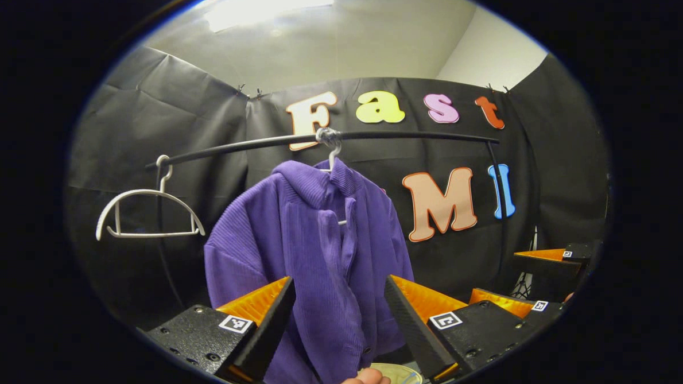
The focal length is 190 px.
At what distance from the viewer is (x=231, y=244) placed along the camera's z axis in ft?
0.48

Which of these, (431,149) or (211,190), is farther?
(431,149)

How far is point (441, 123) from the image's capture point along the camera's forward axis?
72.1 cm

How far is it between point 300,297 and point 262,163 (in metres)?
0.72

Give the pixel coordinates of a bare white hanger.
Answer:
(143, 214)

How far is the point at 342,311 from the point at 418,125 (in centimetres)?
82.4

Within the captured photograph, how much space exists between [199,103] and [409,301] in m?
0.93

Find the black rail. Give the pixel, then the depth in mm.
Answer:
(372, 136), 328 mm

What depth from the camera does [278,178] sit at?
0.22 metres

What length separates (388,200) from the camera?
0.40 meters

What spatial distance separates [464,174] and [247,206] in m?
0.75

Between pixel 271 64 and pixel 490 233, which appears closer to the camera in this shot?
pixel 490 233

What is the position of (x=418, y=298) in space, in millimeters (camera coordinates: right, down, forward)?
(51, 78, 92)

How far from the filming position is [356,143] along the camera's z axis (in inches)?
28.78

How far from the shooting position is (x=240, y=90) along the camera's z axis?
0.81 metres

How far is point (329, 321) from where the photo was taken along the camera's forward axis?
17.3cm

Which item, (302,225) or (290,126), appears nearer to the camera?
(302,225)

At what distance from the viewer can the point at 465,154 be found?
0.65 metres

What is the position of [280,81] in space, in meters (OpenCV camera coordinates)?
(-0.714, -1.512, 1.737)
